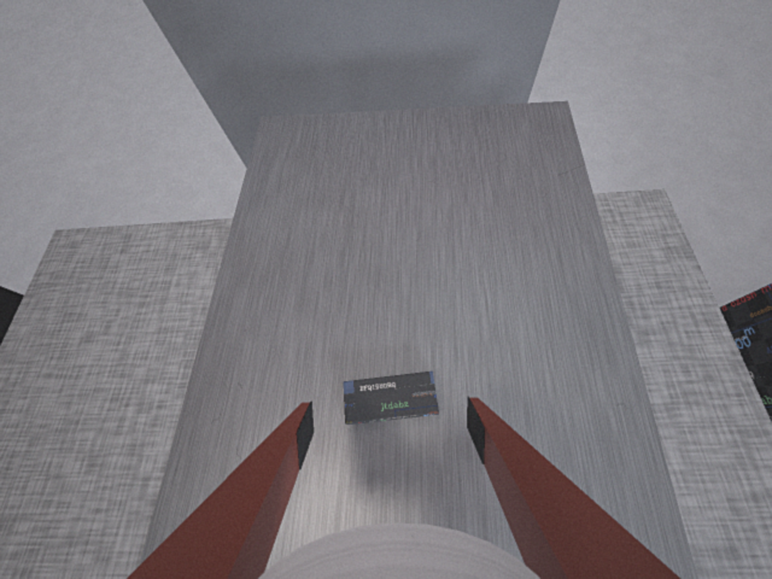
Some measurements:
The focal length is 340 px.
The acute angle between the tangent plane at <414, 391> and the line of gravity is 90°.
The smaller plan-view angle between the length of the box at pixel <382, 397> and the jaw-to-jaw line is 4°.
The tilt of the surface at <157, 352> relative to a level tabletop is 0°.
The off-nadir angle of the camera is 25°.
